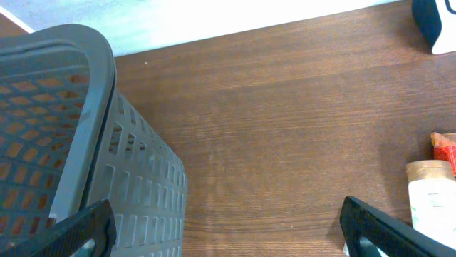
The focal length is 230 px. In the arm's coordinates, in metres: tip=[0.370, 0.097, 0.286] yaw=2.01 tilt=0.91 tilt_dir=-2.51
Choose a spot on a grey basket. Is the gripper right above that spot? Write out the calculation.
Grey basket: at (84, 153)
Where the gripper would land: (273, 228)
Offset right in the picture ~ -0.094 m
Offset up in the picture ~ 0.035 m
Picture right, in the arm's axes = (cos(yaw), sin(yaw)) = (cos(2.01), sin(2.01)) = (-0.425, 0.905)
Picture up, in the arm's axes = (-sin(yaw), cos(yaw)) = (-0.905, -0.425)
Move = offset right * picture right + offset up * picture up = -0.094 * (-0.425, 0.905) + 0.035 * (-0.905, -0.425) = (0.008, -0.100) m
Target = tip + move = (0.370, 0.097) + (0.008, -0.100) = (0.378, -0.003) m
Distance to move = sqrt(0.008**2 + (-0.100)**2) = 0.100 m
Lined up (within 0.02 m)? 0.100 >= 0.02, so no
